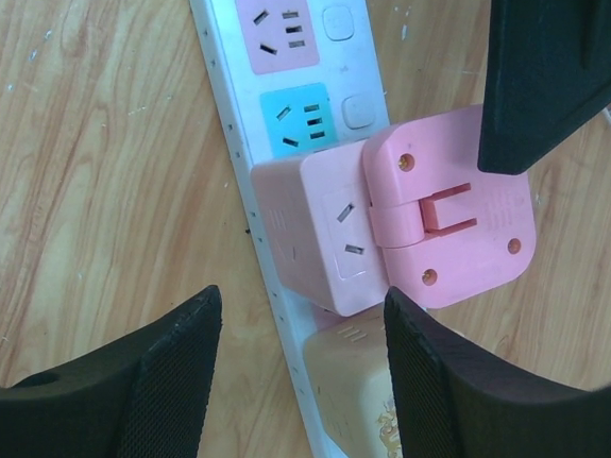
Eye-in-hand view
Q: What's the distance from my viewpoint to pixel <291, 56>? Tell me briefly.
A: Depth: 0.208 metres.
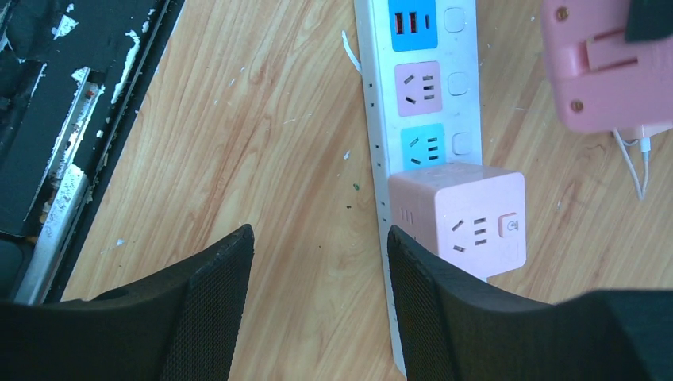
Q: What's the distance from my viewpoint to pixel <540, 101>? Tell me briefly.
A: Depth: 0.296 metres.
